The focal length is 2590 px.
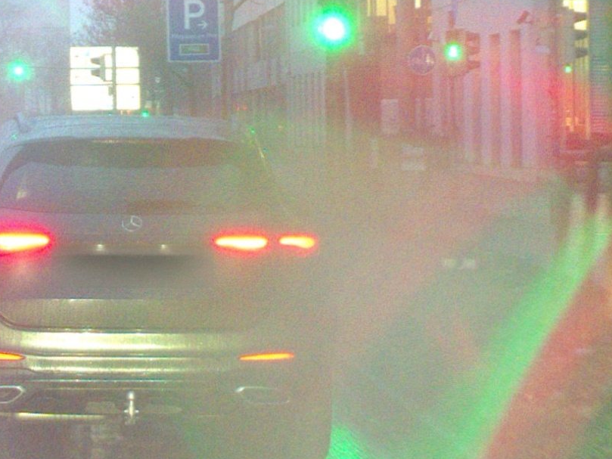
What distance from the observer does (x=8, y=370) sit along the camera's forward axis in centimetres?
1064

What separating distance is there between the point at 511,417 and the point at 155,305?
2.08 meters

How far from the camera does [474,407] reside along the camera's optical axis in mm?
13128

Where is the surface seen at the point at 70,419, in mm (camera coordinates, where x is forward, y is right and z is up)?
(10686, -971, -779)

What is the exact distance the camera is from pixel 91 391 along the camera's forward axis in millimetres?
10730

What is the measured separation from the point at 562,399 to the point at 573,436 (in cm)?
105

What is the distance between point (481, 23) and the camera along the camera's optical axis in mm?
49069

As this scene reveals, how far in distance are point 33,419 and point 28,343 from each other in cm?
31

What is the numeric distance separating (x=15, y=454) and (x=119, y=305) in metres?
0.74

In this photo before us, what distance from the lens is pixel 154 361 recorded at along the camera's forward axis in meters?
10.7

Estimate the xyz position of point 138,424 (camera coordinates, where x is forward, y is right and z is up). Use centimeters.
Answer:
(1075, -69, -80)

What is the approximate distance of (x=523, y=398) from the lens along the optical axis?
1283 centimetres

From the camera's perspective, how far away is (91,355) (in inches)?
422

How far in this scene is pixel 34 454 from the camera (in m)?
10.7

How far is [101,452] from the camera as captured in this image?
419 inches

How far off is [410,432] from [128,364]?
3.94ft

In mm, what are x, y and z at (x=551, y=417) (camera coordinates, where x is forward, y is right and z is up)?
(11654, 1092, -832)
